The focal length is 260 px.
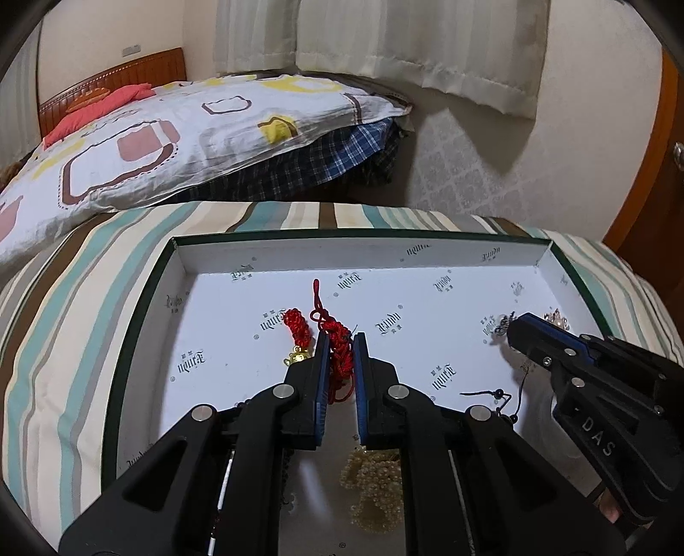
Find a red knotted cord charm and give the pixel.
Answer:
(337, 342)

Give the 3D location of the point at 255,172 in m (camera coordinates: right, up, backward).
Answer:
(-0.172, 0.205, -0.477)

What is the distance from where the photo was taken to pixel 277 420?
6.2 centimetres

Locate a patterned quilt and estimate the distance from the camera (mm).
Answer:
(179, 128), 390 mm

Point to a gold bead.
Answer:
(299, 354)

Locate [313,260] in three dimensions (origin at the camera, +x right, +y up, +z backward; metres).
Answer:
(-0.019, 0.011, -0.180)

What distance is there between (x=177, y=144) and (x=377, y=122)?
1.611 feet

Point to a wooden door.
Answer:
(658, 180)

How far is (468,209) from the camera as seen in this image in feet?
2.47

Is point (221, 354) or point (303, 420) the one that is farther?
point (221, 354)

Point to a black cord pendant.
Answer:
(496, 395)

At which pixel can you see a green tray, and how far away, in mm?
(384, 234), 174 mm

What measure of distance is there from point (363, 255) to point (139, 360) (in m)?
0.16

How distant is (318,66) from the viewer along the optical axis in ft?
2.31

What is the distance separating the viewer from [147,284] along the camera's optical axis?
0.12 meters

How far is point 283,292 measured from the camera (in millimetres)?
170

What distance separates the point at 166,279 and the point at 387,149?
0.80 m

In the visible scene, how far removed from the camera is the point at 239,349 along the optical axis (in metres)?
0.14

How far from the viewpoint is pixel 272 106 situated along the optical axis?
0.49m

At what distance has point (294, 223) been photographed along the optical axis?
246mm

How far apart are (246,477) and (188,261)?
0.533 ft

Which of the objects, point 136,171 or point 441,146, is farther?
point 441,146

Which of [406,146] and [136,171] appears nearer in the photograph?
[136,171]
